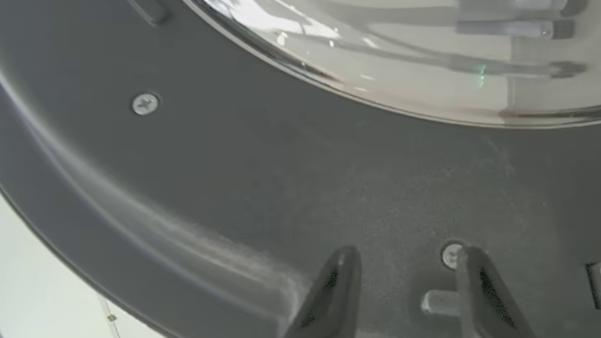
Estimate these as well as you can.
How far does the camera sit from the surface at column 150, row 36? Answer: 191mm
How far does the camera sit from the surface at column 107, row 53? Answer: 190mm
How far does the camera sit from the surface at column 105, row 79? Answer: 189mm
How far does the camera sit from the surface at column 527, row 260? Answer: 136mm
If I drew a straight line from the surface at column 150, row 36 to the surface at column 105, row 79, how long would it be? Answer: 22mm
